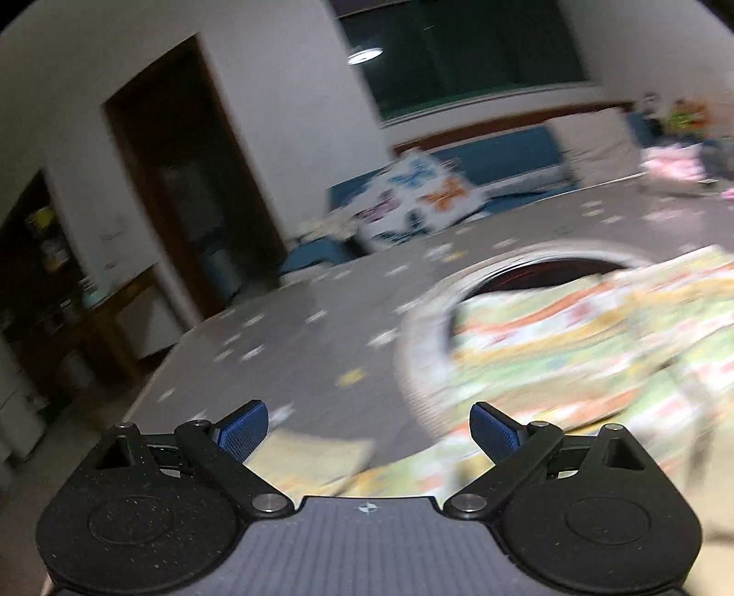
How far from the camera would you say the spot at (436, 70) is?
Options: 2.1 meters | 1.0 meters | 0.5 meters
2.1 meters
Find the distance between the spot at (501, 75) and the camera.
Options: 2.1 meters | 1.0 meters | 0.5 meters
2.1 meters
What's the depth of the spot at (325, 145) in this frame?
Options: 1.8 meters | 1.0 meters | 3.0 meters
1.8 meters
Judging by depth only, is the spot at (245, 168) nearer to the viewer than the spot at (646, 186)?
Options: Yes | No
No
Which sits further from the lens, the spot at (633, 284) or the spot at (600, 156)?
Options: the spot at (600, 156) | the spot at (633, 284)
the spot at (600, 156)
